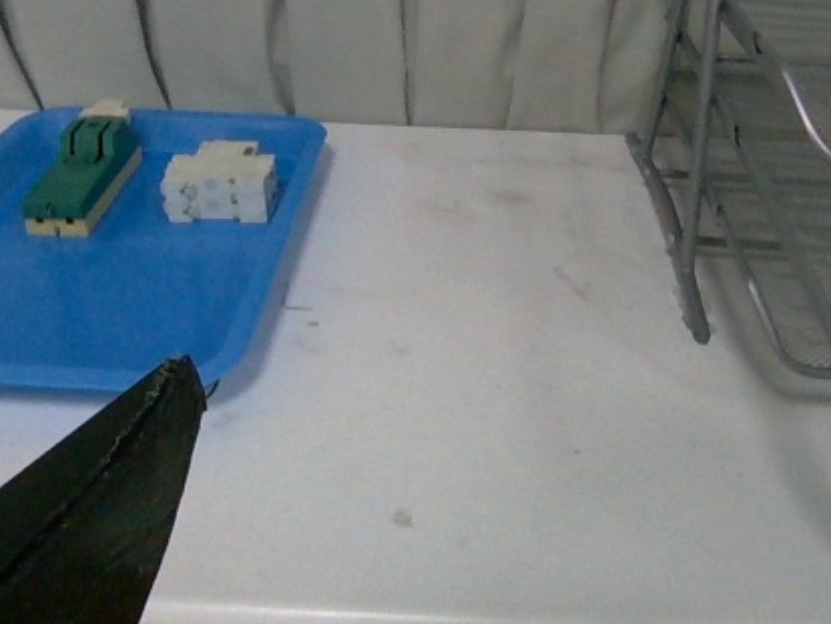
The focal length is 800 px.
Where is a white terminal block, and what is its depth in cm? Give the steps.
Position in the image: (225, 181)
Opposite edges: (163, 181), (275, 181)
Size in pixels = 275 − 163 = 112 px
Physical size ≈ 8.2 cm
Distance = focal length × physical size ÷ size in pixels = 800 × 8.2 ÷ 112 = 58.6 cm
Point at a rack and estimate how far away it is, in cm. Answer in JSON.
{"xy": [813, 127], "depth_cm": 37.6}
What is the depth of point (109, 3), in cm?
68.7
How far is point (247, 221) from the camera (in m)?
0.602
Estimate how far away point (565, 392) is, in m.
0.465
